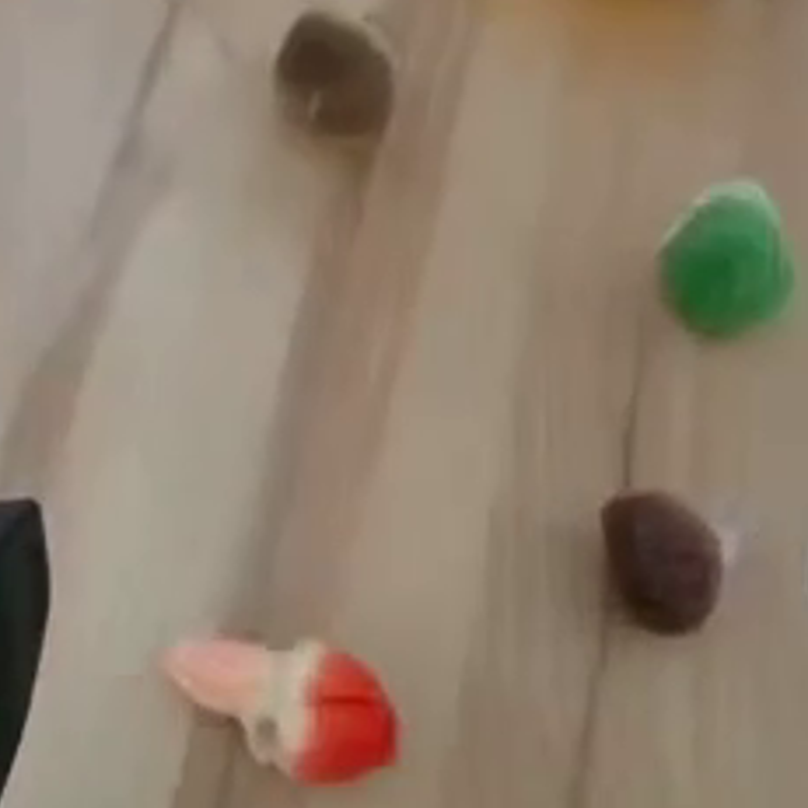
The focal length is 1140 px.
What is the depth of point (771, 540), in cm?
23.2
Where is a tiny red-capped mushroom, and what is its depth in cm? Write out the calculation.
Pixel: (306, 701)
Endpoints: (281, 652), (281, 767)
Size in pixels = 767 − 652 = 115 px
Actual size ≈ 1.9 cm
Distance = focal length × actual size ÷ size in pixels = 1140 × 1.9 ÷ 115 = 18.8 cm
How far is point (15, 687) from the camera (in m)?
0.099
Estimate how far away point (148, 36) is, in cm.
26.1
